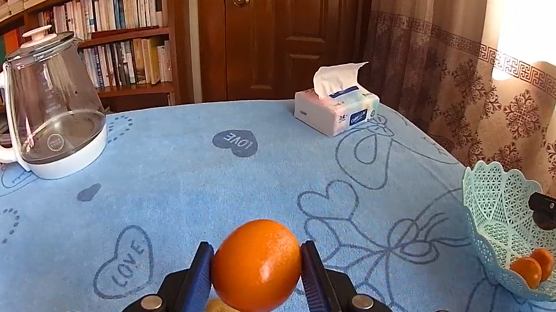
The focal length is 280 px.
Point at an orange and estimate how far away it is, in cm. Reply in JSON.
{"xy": [255, 266], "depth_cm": 10.2}
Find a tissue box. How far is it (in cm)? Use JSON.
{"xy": [334, 114], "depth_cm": 40.2}
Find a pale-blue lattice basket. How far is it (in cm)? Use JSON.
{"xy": [496, 212], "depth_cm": 27.6}
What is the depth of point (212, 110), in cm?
48.6
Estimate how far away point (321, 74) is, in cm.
40.5
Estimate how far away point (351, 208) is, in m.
0.30
